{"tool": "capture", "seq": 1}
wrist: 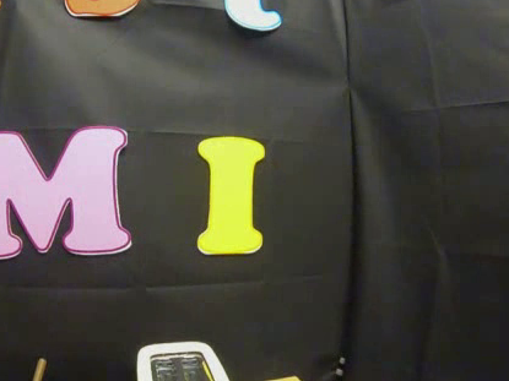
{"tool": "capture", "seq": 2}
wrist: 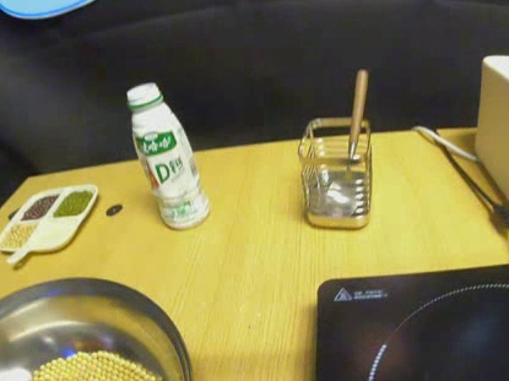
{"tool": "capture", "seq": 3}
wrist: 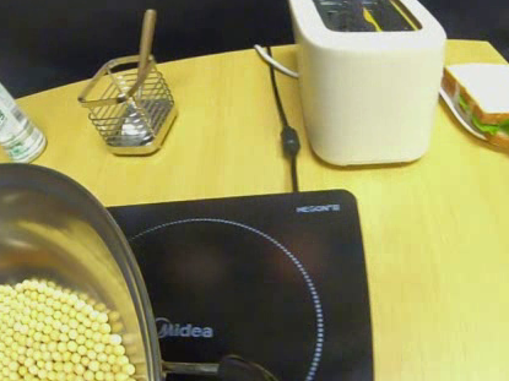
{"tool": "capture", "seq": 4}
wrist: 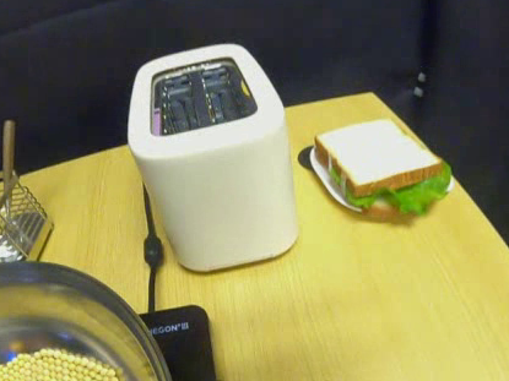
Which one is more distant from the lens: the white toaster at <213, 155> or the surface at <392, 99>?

The surface at <392, 99>

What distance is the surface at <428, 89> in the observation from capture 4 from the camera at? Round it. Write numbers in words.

Thirty-two inches

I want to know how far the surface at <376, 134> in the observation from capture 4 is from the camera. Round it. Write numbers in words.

Seventeen inches

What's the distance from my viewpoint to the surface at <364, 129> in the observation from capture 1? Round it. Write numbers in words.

Forty-four inches

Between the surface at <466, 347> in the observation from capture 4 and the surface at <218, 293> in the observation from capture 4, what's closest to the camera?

The surface at <466, 347> in the observation from capture 4

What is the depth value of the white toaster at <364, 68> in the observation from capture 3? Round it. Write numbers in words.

Twelve inches

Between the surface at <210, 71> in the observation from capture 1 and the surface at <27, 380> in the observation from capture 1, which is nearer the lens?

The surface at <27, 380> in the observation from capture 1

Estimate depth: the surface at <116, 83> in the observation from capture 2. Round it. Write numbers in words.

Twenty-eight inches

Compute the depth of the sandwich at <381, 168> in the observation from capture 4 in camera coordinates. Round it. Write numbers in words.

Fifteen inches

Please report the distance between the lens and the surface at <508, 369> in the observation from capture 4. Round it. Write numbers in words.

Ten inches

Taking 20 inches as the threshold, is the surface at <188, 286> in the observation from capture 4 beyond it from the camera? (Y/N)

N

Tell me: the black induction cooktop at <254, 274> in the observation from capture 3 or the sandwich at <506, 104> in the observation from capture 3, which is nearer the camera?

The black induction cooktop

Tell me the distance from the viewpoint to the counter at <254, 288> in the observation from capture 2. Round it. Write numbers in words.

Sixteen inches

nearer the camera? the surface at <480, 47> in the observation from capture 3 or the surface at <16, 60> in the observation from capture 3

The surface at <480, 47> in the observation from capture 3

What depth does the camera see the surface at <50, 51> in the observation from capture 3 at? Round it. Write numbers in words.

Twenty-eight inches

